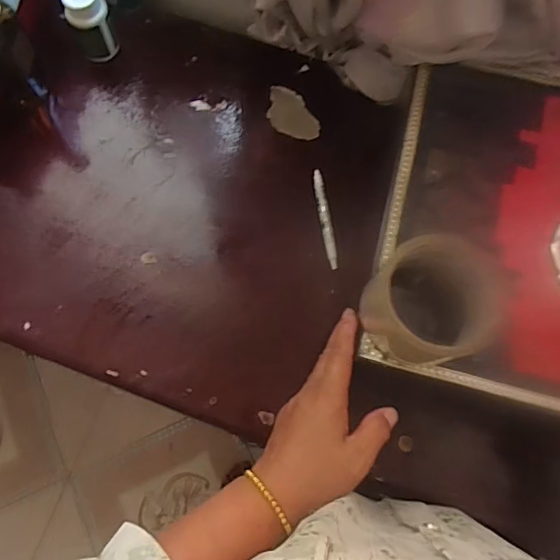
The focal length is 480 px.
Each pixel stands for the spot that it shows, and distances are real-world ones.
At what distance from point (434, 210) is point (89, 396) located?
1.107 meters

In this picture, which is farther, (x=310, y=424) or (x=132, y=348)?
(x=132, y=348)

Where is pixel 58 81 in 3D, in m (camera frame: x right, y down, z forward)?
(-0.331, -0.298, 0.703)

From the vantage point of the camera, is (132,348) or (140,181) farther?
(140,181)

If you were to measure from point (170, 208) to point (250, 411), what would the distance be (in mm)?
244

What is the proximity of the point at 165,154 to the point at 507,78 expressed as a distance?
375 mm

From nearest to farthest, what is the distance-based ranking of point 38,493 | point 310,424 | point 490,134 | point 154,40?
point 310,424, point 490,134, point 154,40, point 38,493

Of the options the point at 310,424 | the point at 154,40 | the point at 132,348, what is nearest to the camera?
the point at 310,424

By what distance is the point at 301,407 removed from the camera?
36.6 cm

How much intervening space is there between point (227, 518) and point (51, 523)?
1078 mm

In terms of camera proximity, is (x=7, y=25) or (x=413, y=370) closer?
(x=413, y=370)

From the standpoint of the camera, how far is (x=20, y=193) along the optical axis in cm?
54.0

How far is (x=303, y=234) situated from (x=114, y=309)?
0.224m

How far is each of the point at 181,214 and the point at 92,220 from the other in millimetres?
100

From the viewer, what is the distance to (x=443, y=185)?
0.434m

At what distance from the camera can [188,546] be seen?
30.9cm

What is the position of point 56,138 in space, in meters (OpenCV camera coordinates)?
(-0.273, -0.173, 0.576)

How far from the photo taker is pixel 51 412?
48.36 inches

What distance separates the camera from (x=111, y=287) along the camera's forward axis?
1.696ft

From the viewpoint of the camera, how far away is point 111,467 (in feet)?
3.994

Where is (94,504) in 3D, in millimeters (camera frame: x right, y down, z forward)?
(-461, 559, 1184)

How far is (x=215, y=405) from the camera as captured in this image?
491mm

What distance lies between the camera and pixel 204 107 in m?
0.588
